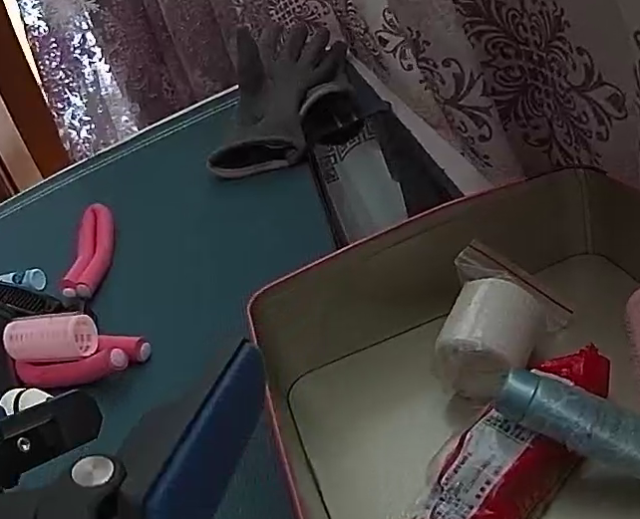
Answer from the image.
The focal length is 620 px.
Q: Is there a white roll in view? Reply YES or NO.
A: YES.
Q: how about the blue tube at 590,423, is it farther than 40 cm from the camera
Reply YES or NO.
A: NO.
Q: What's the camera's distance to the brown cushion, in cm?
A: No brown cushion in view.
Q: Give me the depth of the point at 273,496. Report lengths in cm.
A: 26
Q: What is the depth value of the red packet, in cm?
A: 19
